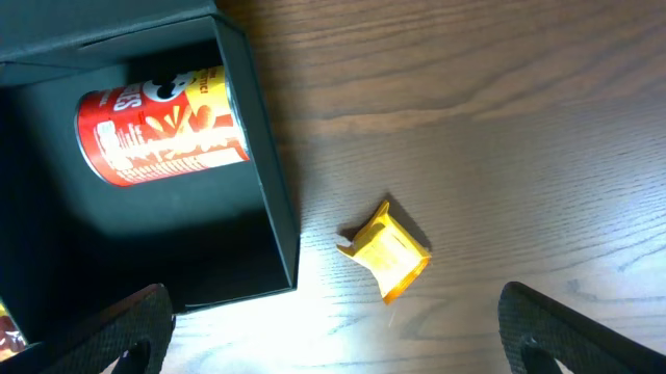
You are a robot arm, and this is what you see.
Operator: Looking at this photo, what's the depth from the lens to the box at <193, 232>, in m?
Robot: Approx. 0.302 m.
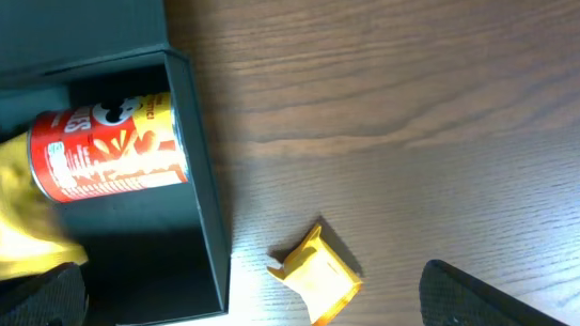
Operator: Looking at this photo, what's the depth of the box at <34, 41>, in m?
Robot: Approx. 0.208 m.
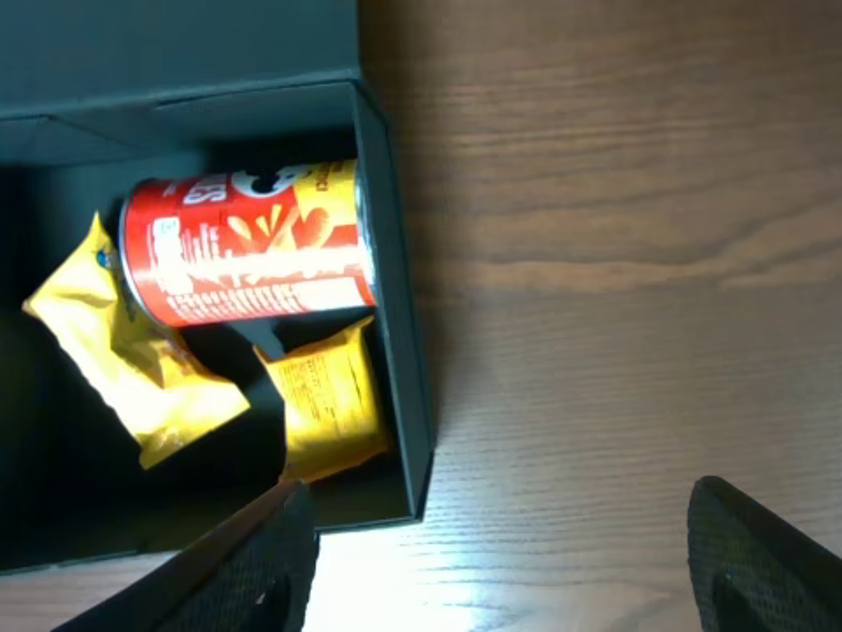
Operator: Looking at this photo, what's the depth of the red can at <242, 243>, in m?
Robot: Approx. 0.231 m.
